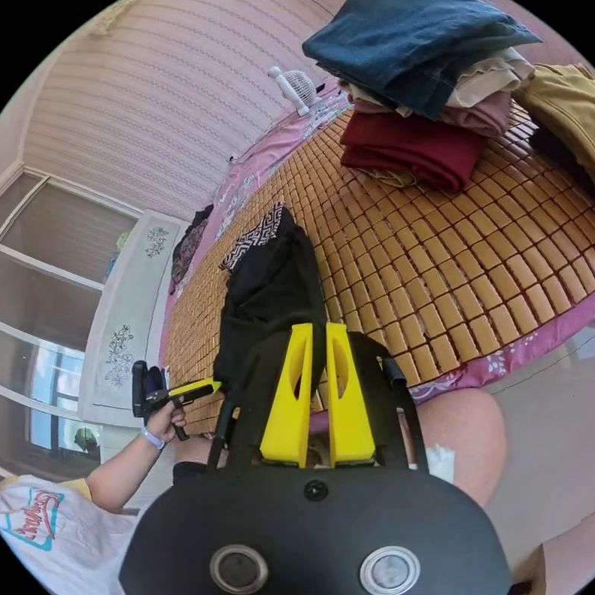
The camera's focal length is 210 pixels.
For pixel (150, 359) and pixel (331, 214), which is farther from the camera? Pixel (150, 359) is deeper.
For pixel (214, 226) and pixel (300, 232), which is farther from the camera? Pixel (214, 226) is deeper.
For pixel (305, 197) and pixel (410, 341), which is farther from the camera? Pixel (305, 197) is deeper.
